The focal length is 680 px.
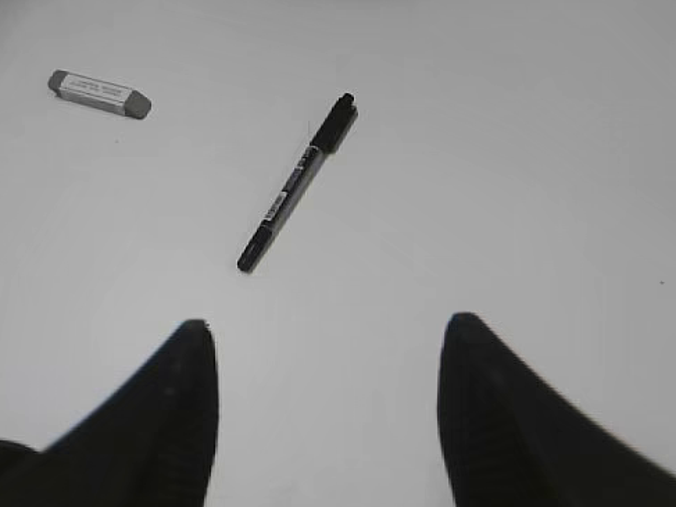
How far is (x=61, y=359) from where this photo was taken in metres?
0.362

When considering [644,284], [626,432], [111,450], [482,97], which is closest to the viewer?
[111,450]

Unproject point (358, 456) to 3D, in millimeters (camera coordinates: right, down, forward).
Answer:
(10, 100, 340)

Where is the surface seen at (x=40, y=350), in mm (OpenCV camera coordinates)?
(-157, 51, 364)

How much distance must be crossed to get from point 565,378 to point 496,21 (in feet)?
0.859

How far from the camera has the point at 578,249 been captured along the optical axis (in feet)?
1.300

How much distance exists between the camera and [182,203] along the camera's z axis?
407 mm

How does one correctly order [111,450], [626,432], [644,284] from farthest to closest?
[644,284], [626,432], [111,450]

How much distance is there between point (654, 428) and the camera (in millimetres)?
349

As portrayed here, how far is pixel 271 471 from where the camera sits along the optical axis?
1.105ft

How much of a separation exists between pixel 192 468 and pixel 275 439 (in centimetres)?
24.9

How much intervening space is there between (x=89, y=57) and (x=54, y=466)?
0.438 m

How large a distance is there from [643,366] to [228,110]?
289 millimetres

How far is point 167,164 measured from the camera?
0.421m

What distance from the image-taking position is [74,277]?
38.4 centimetres

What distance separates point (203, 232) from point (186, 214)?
1.6cm

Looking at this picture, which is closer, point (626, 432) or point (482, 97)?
point (626, 432)

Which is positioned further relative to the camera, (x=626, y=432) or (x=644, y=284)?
(x=644, y=284)

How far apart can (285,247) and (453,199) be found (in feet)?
0.348

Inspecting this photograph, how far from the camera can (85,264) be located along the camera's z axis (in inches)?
15.26

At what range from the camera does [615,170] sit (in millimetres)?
423

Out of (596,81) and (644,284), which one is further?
(596,81)

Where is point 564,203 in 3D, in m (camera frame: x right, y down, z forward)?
(0.136, -0.030, 0.411)
